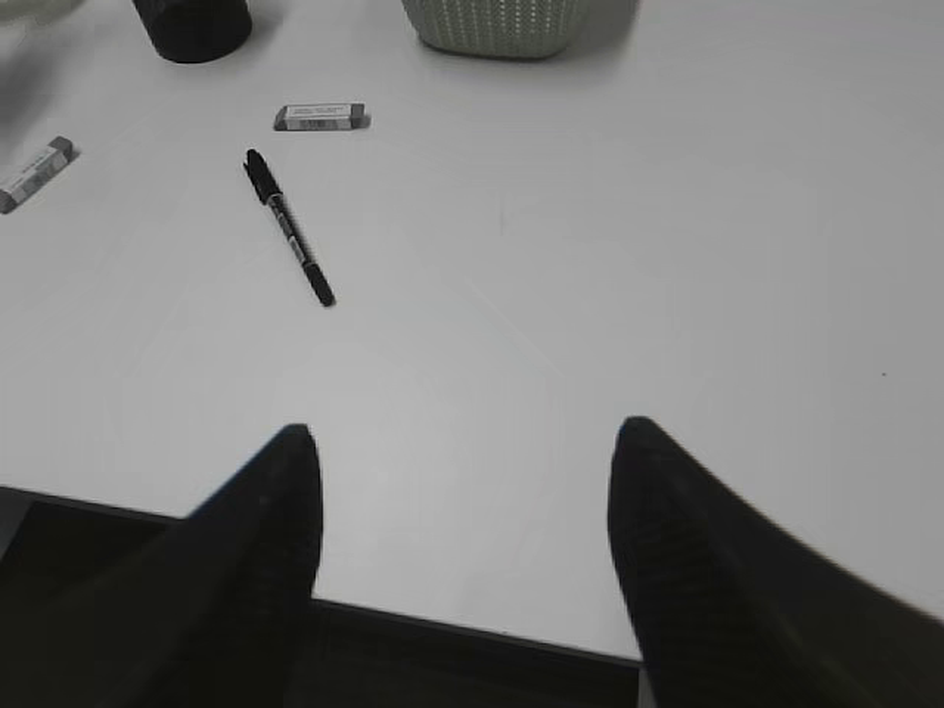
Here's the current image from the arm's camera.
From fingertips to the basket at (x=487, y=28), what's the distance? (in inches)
17.5
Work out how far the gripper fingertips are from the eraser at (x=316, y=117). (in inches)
16.5
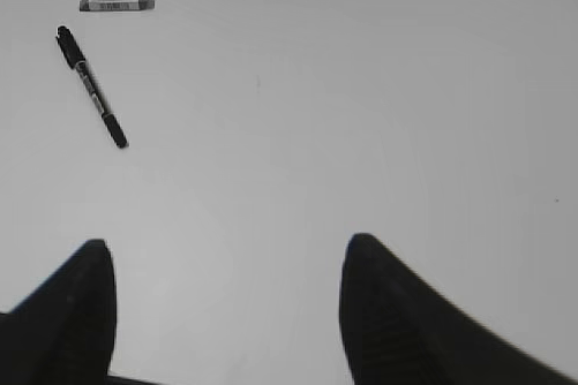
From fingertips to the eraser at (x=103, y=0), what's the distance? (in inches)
17.0
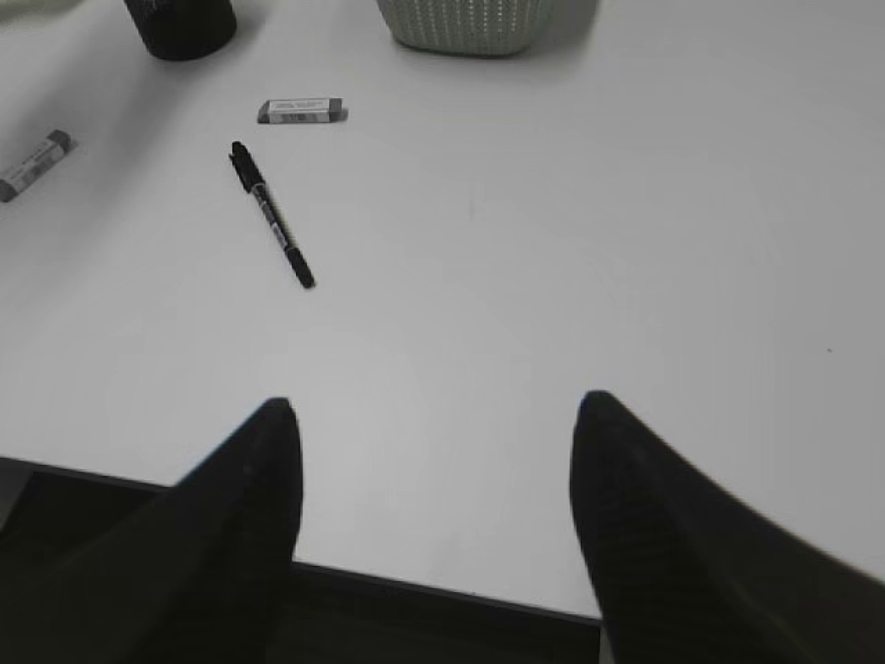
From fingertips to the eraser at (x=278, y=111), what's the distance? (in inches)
16.7
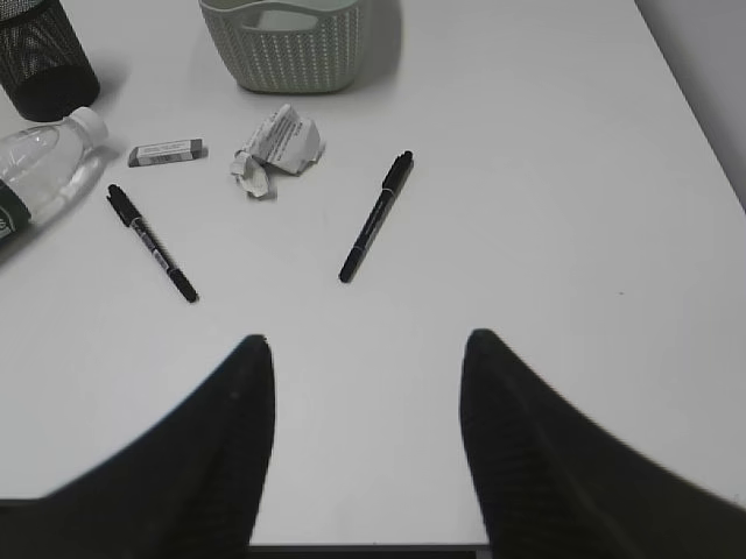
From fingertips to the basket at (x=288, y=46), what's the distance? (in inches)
16.6
